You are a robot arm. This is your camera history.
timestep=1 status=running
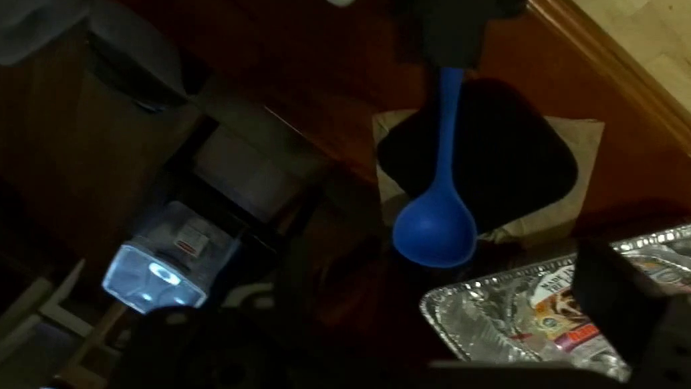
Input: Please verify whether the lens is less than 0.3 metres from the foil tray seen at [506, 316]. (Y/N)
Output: N
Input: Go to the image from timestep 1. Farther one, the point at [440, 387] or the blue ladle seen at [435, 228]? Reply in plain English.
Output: Comparing how far the point at [440, 387] and the blue ladle seen at [435, 228] are from the camera, the farther is the blue ladle seen at [435, 228].
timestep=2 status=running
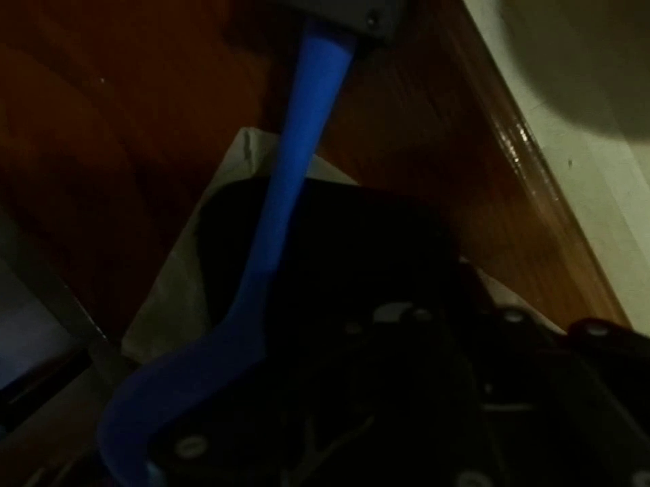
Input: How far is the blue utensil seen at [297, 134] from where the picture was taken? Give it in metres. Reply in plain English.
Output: The camera sees the blue utensil seen at [297, 134] at a depth of 0.193 metres.
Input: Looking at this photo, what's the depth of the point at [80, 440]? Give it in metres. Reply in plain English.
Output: Measured from the camera, the point at [80, 440] is 1.733 metres away.
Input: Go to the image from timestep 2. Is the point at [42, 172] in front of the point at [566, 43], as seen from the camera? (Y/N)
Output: Y
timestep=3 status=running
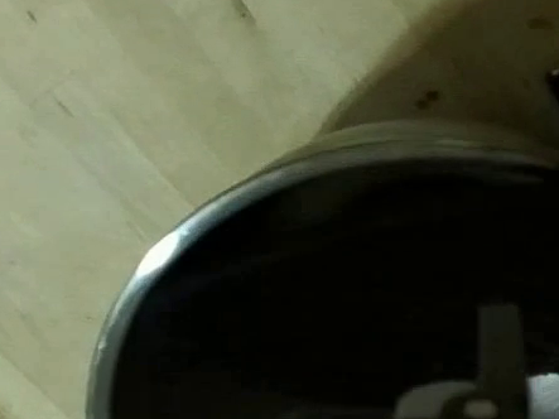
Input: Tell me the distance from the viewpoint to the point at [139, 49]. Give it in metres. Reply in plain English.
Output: The estimated depth of the point at [139, 49] from the camera is 0.372 metres.
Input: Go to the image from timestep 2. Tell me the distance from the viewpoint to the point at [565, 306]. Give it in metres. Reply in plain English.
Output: Measured from the camera, the point at [565, 306] is 0.236 metres away.
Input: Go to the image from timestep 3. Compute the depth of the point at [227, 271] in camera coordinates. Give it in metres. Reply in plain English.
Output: The z-distance from the camera to the point at [227, 271] is 0.295 metres.
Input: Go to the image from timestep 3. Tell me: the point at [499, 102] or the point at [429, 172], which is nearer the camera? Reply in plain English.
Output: Of the point at [499, 102] and the point at [429, 172], nearest the camera position is the point at [429, 172].
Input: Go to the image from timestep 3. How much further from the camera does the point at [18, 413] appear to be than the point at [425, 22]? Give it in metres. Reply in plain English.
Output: The front-to-back separation from the point at [425, 22] back to the point at [18, 413] is 0.105 metres.
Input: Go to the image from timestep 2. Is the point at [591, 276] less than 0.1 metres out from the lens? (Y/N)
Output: N
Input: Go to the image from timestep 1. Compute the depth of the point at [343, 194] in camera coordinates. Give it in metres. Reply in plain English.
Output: From where the picture was taken, the point at [343, 194] is about 1.469 metres away.
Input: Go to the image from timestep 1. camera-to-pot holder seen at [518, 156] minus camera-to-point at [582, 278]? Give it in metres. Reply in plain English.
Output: Relative to the point at [582, 278], the pot holder seen at [518, 156] is further back by 0.309 metres.
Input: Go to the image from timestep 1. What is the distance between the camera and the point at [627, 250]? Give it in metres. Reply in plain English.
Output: Looking through the camera, the point at [627, 250] is about 0.474 metres away.
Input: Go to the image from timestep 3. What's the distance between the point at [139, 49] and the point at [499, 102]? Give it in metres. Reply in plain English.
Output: Between the point at [139, 49] and the point at [499, 102], the distance is 0.138 metres.
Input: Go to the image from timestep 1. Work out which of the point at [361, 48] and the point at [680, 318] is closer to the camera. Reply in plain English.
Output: Measured from the camera, the closer of the point at [361, 48] and the point at [680, 318] is the point at [680, 318].
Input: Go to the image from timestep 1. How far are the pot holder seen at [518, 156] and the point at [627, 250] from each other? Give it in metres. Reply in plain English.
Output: The distance separating the pot holder seen at [518, 156] and the point at [627, 250] is roughly 0.144 metres.
